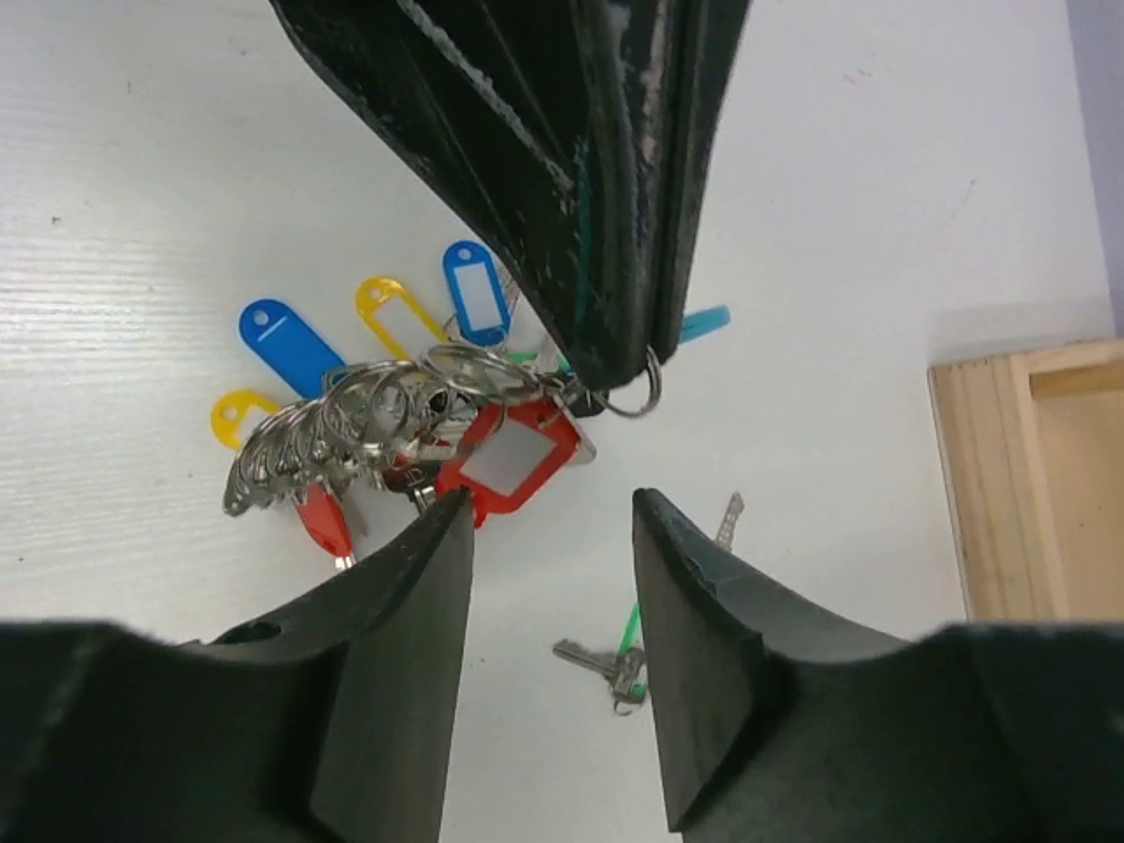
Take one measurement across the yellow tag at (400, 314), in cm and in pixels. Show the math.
True size ≈ 2.2 cm
Edge pixels: (378, 335), (416, 301)
Apparent size = √((416 − 378)² + (335 − 301)²) = 51 px
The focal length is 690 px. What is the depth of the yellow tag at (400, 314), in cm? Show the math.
Distance from the camera = focal length × true size ÷ apparent size = 690 × 2.2 ÷ 51 = 29.8 cm
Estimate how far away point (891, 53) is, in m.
0.44
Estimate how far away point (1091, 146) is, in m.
0.53
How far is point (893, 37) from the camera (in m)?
0.44
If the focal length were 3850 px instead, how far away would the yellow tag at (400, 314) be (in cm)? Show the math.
Distance from the camera = focal length × true size ÷ apparent size = 3850 × 2.2 ÷ 51 = 166.1 cm
